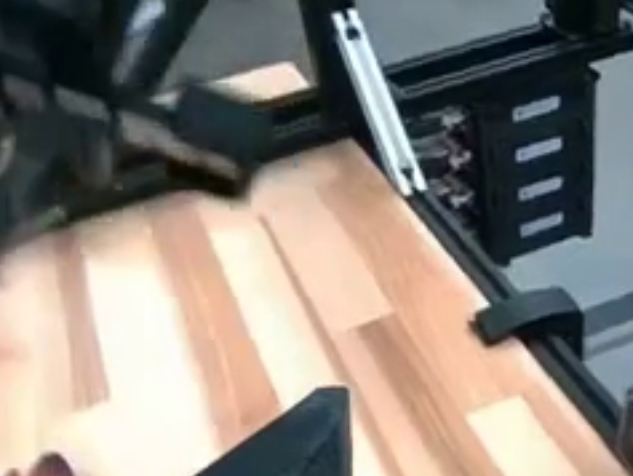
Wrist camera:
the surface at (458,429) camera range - 17.8 inches
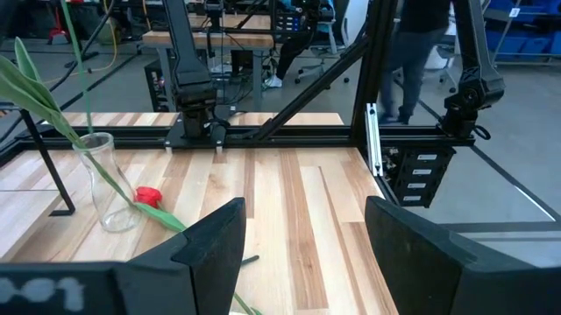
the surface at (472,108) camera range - 23.7 inches
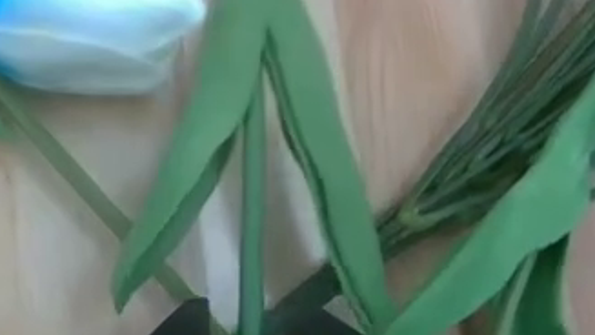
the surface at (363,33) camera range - 6.7 inches
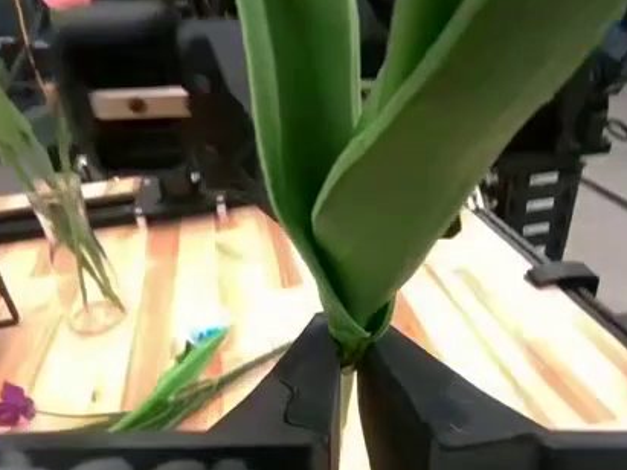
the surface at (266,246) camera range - 23.0 inches
